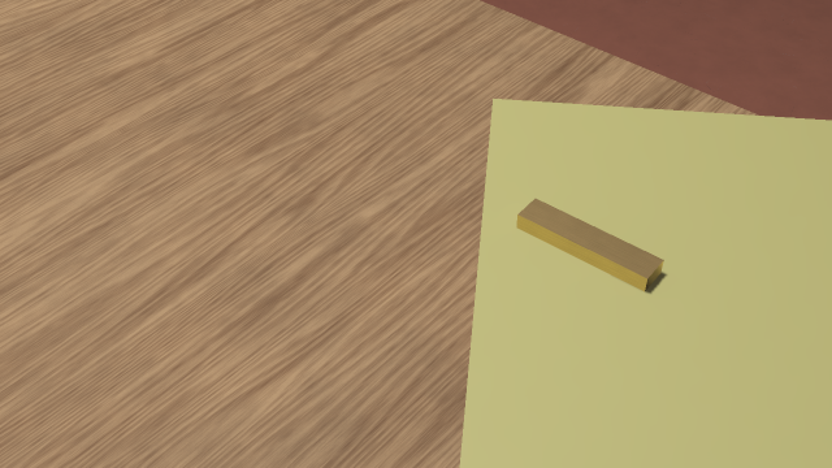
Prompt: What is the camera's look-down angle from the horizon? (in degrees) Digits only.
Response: 42

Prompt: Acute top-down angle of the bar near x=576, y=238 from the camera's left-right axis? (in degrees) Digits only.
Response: 38

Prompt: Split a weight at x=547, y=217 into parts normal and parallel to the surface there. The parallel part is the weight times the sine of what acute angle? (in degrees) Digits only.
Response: 0

